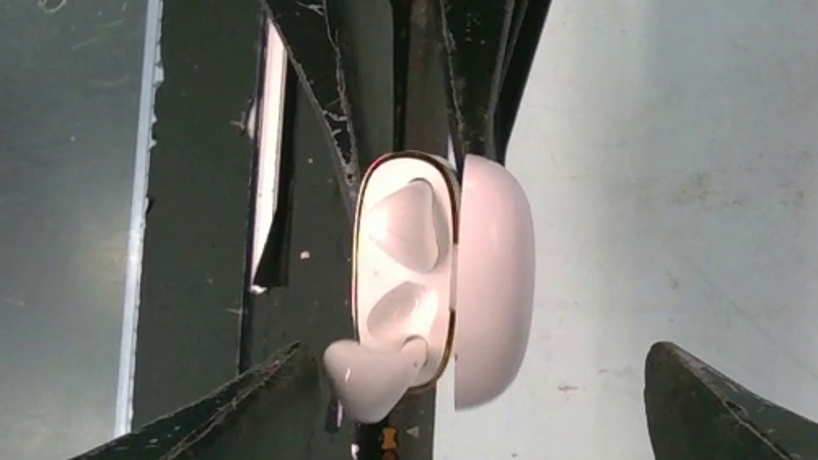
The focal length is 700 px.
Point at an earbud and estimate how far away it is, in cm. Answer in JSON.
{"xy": [372, 372], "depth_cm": 13.9}
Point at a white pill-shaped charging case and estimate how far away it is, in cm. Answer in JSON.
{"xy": [444, 232], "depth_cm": 15.1}
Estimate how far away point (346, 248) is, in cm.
31.8
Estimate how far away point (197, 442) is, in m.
0.093
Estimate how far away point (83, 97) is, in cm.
35.9
